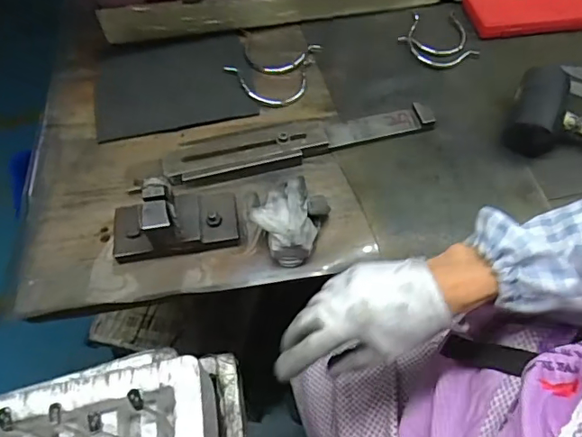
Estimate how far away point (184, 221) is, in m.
0.511
